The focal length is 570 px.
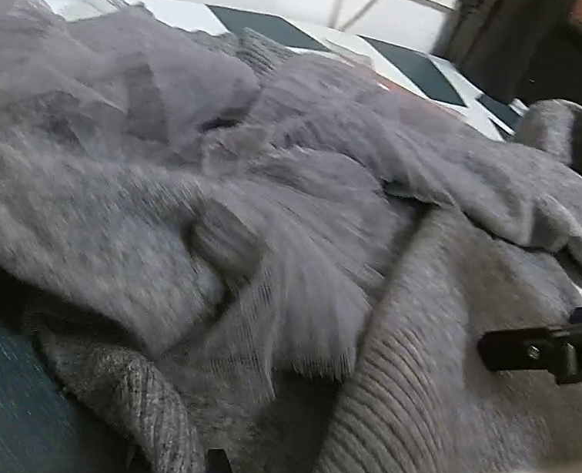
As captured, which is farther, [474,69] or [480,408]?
[474,69]

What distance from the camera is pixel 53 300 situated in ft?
0.556

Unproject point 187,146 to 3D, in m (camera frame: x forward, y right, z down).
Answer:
(0.241, -0.043, -0.039)

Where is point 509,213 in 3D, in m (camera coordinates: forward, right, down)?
(0.339, 0.135, -0.017)

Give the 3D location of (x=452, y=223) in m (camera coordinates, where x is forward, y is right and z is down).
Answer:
(0.296, 0.085, -0.009)

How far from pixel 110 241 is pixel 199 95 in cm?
10.0

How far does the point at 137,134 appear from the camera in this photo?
23.3cm

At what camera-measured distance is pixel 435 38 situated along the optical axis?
2.161 ft

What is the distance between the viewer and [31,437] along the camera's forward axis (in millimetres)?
147

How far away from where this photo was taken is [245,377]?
16.8 centimetres

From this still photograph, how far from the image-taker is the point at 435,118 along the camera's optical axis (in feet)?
1.125

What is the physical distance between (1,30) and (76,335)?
165 mm

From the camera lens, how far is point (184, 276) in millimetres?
170

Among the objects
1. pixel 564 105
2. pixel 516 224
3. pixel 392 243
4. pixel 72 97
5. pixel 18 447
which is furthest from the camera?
pixel 564 105

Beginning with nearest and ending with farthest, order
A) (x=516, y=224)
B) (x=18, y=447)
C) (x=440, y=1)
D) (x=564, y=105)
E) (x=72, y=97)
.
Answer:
(x=18, y=447), (x=72, y=97), (x=516, y=224), (x=564, y=105), (x=440, y=1)

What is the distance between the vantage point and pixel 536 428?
0.238m

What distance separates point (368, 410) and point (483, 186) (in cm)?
21.3

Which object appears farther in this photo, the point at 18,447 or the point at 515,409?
the point at 515,409

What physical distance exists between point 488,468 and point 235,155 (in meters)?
0.167

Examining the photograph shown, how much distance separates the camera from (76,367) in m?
0.159

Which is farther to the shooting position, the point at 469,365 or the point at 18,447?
the point at 469,365

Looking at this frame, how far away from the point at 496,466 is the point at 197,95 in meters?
0.200

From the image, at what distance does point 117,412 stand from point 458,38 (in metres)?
0.638
